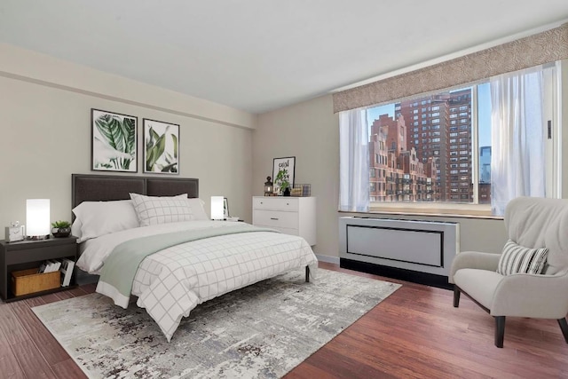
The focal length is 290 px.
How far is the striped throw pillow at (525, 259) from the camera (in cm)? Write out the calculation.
Edge pixels: (499, 258), (547, 257)
True size ≈ 34.7 cm
Size in the image = √((547 − 499)² + (258 − 257)²) = 48 px
Distance from the camera = focal length × true size / size in the image = 290 × 34.7 / 48 = 209.6 cm
